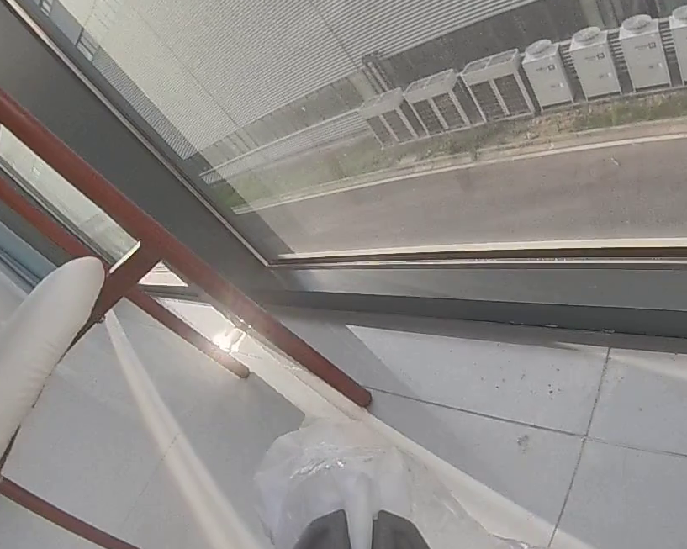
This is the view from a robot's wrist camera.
The point at (525, 458) sits 438 mm from the camera.
The point at (26, 388) sits 321 mm from the camera.
The point at (34, 371) sits 330 mm from the camera.
The point at (580, 405) sits 438 mm from the camera.
The point at (661, 514) sits 318 mm from the camera.
